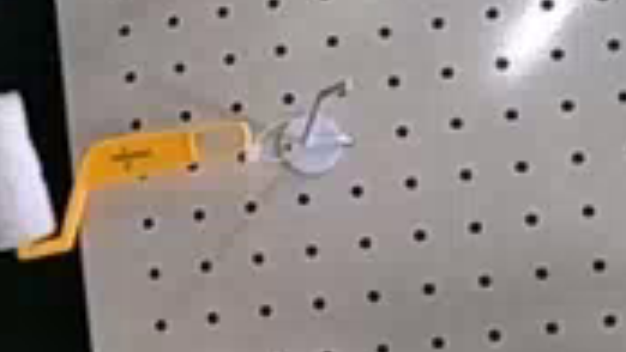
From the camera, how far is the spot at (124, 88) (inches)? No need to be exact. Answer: That's 18 inches.
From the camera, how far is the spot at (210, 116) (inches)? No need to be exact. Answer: That's 18 inches.
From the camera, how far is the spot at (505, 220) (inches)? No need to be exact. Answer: That's 17 inches.
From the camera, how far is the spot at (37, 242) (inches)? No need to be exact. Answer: That's 16 inches.
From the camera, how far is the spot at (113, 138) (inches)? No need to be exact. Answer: That's 17 inches.
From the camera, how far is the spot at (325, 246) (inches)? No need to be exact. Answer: That's 17 inches.
